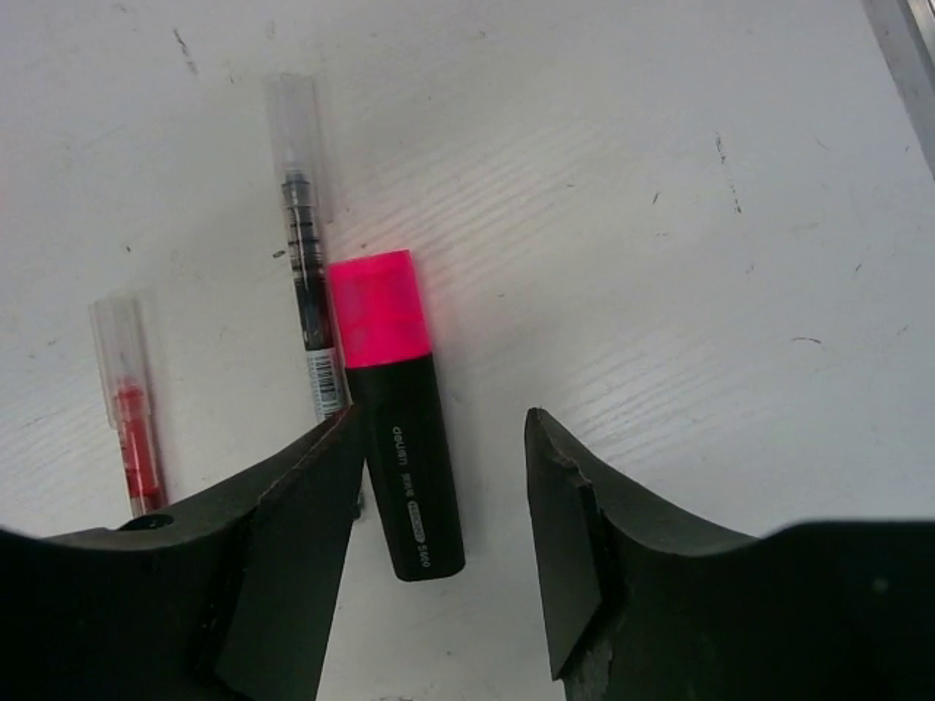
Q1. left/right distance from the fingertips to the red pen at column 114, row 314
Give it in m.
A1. 0.113 m left

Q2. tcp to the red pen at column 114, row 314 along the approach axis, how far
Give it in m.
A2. 0.050 m

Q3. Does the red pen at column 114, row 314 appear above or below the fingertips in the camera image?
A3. above

